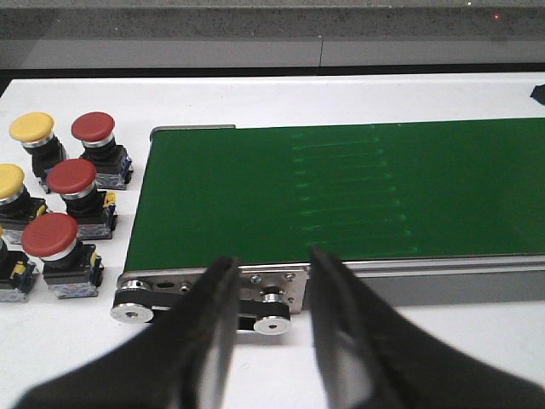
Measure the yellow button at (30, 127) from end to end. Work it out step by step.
Physical span ≈ 3.6 cm
Edges: (10, 127), (52, 127)
Apparent span = 52 - 10 = 42 px
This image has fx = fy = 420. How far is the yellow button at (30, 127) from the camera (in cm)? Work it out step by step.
Depth = focal length * physical span / apparent span = 420 * 3.6 / 42 = 36.0 cm
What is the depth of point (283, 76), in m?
0.57
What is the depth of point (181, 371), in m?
0.07
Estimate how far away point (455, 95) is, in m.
0.55
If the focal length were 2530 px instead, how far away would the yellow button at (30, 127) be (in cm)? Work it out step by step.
Depth = focal length * physical span / apparent span = 2530 * 3.6 / 42 = 216.9 cm
